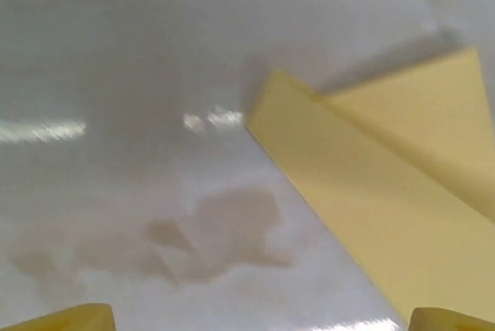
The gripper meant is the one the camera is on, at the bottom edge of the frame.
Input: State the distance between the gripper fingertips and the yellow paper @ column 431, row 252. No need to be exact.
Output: 4 in.
